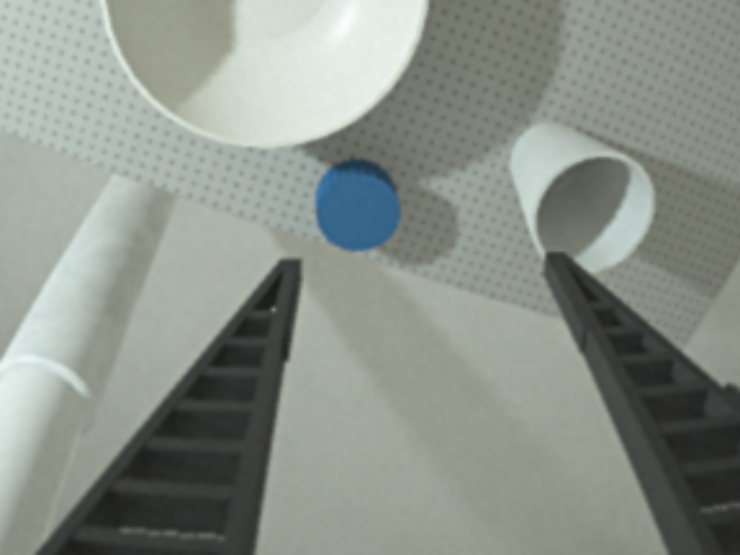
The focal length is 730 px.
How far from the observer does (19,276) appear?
1.53 metres

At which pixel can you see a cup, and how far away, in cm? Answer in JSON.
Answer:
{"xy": [581, 199], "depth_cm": 47.8}

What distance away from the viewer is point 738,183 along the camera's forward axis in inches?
20.14

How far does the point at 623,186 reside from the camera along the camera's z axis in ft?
1.44

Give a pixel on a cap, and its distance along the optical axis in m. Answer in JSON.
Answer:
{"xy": [358, 204], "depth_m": 0.462}

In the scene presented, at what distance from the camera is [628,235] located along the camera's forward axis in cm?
42.9

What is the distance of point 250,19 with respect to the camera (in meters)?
0.42
